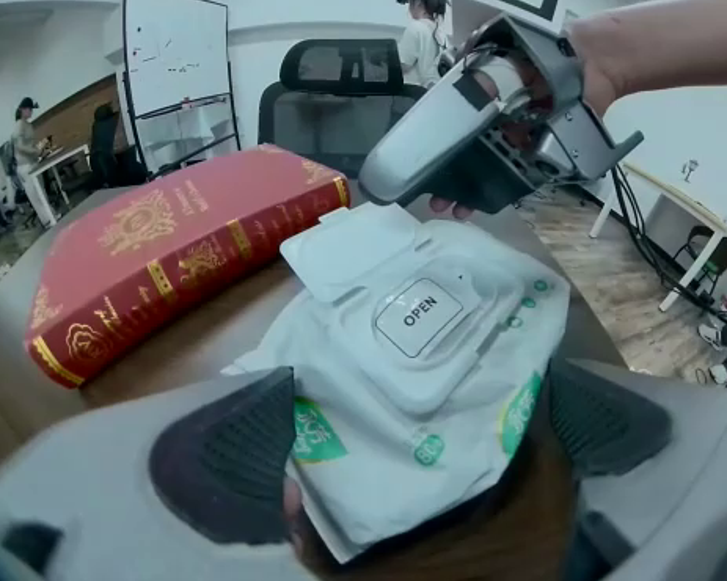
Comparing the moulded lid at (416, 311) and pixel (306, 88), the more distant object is pixel (306, 88).
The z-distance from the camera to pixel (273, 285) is 18.5 cm.
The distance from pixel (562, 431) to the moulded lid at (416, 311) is 9.9 cm.
